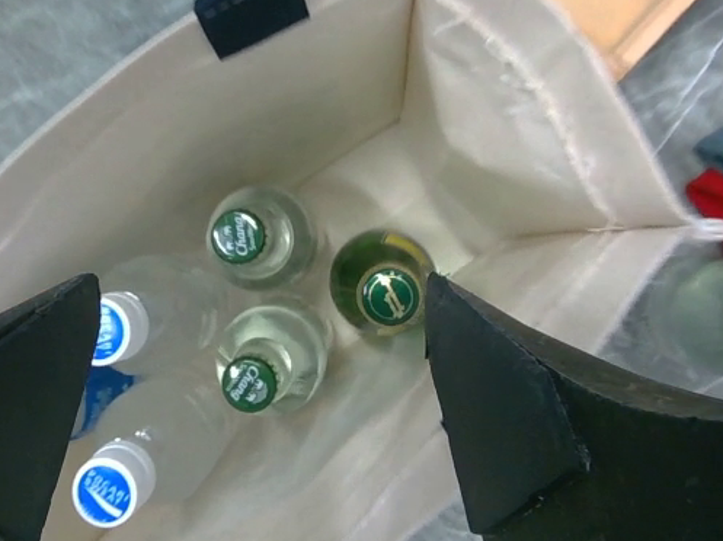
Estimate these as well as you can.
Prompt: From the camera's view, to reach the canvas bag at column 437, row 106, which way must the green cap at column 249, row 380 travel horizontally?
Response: right

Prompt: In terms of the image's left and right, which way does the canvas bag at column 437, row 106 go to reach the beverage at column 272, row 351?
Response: left

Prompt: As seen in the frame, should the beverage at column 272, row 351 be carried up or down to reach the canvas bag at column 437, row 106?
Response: up

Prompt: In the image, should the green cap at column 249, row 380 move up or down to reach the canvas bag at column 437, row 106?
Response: up

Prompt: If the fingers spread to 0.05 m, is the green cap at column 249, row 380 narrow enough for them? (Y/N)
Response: Y

